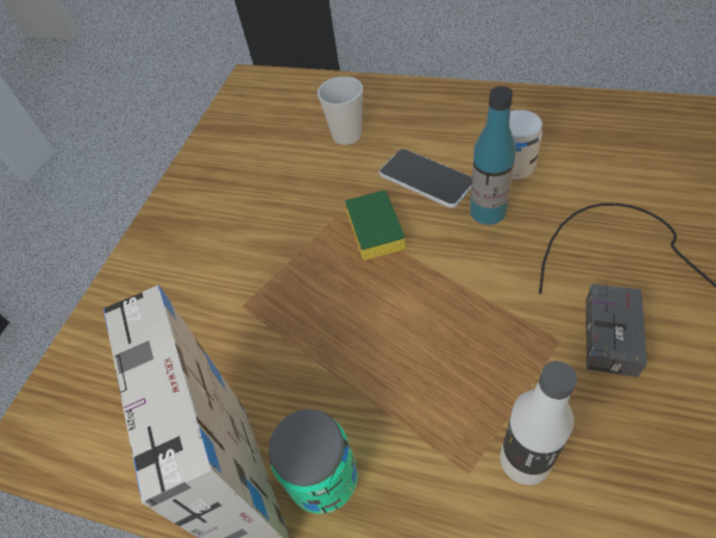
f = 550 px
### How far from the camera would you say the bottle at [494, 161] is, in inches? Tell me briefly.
Roughly 31.3 inches from the viewpoint.

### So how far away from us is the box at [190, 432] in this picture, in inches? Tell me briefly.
17.0 inches from the camera.

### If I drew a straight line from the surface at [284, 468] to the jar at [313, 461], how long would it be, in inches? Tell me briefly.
About 1.2 inches, straight-line.

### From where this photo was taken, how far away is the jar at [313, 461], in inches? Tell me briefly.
Estimated at 23.0 inches.

